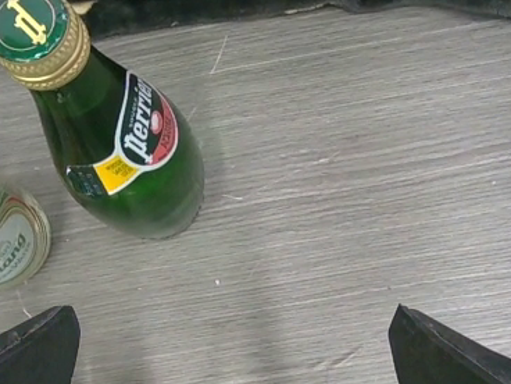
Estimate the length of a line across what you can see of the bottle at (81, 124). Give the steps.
True span ≈ 4.7 cm
Edges: (51, 155), (132, 74)
Apparent span = sqrt((132 - 51)^2 + (155 - 74)^2) = 115 px
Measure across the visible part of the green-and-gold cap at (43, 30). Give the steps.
True span ≈ 2.6 cm
Edges: (7, 67), (70, 4)
Apparent span = sqrt((70 - 7)^2 + (67 - 4)^2) = 89 px
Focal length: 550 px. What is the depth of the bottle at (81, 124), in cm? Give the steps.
Depth = focal length * true span / apparent span = 550 * 4.7 / 115 = 22.5 cm
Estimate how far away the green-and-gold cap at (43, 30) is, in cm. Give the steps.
Depth = focal length * true span / apparent span = 550 * 2.6 / 89 = 16.1 cm
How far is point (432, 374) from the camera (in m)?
0.118
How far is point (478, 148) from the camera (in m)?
0.332
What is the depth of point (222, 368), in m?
0.322
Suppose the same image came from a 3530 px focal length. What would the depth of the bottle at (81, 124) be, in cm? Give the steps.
Depth = focal length * true span / apparent span = 3530 * 4.7 / 115 = 144.3 cm
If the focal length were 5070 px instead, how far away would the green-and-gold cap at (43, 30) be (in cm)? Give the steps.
Depth = focal length * true span / apparent span = 5070 * 2.6 / 89 = 148.1 cm
